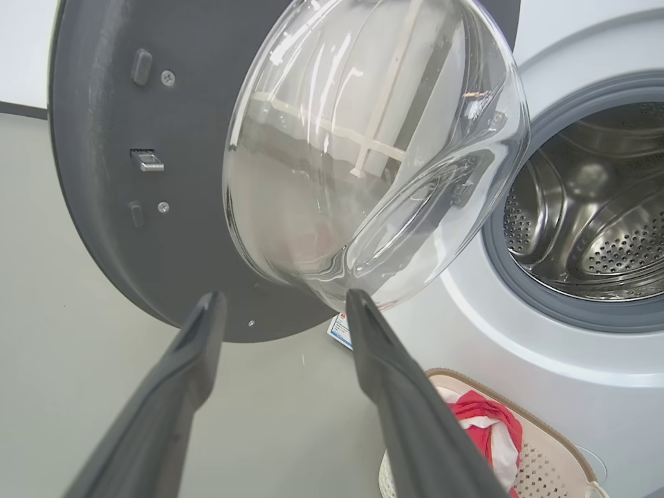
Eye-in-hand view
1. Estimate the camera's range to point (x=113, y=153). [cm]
roughly 17.1 cm
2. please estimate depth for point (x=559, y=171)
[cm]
roughly 76.7 cm
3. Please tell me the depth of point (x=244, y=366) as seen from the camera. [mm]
roughly 646 mm
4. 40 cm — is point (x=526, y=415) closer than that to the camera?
no
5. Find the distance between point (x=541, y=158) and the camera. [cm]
roughly 76.3 cm
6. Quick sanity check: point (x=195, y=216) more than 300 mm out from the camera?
no
